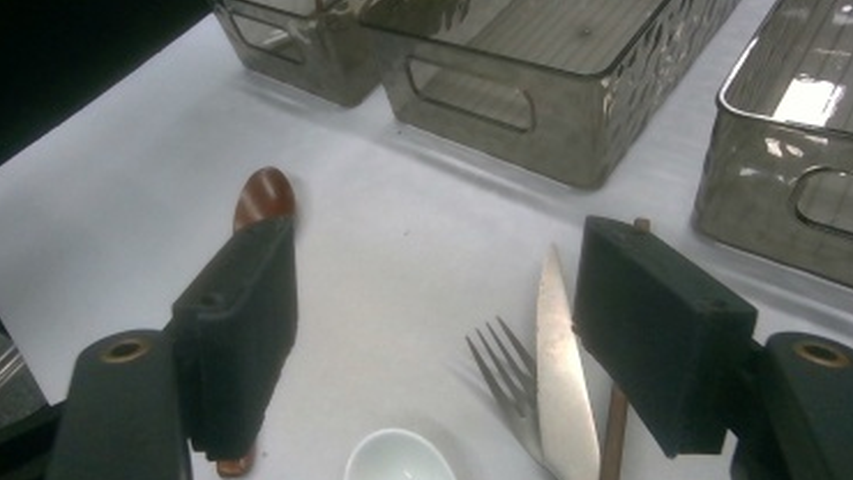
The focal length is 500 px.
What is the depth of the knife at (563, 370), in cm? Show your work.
Real span ~ 1.7 cm
Endpoints: (538, 373), (582, 368)
Span in the image = sqrt((582 - 538)**2 + (373 - 368)**2) = 44 px
Depth = focal length * real span / span in the image = 500 * 1.7 / 44 = 19.3 cm
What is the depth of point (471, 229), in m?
0.274
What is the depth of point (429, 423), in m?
0.216
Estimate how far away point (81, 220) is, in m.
0.377
